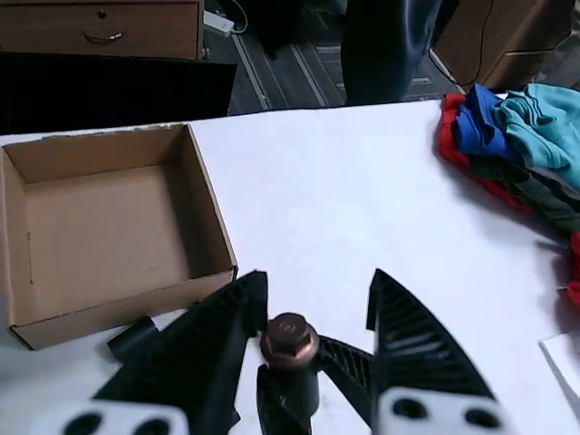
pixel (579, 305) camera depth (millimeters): 402
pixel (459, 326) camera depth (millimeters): 392
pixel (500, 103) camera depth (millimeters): 496
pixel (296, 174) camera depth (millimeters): 460
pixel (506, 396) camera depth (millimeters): 361
